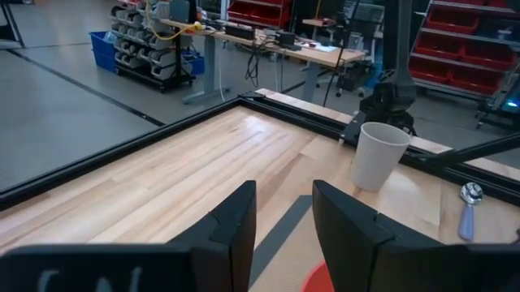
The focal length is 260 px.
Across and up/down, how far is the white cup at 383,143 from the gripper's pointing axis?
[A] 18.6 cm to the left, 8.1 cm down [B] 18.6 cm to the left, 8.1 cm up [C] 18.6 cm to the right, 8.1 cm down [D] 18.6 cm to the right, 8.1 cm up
C
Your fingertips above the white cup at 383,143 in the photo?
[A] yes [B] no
B
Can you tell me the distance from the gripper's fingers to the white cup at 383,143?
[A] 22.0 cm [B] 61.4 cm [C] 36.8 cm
C
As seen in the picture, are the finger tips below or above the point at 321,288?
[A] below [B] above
B
